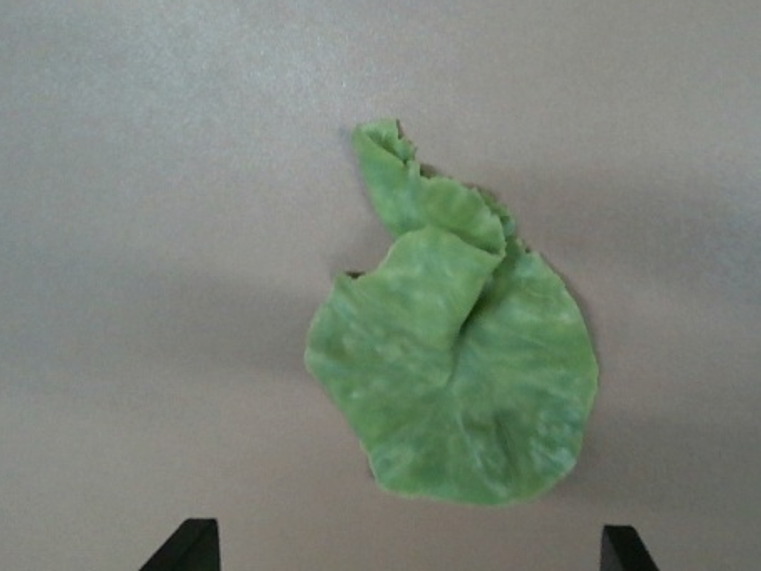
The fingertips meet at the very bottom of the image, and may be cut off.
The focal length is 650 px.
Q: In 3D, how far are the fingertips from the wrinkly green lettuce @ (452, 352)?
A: 9.4 centimetres
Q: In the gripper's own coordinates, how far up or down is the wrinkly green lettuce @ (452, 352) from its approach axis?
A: up: 3.9 centimetres
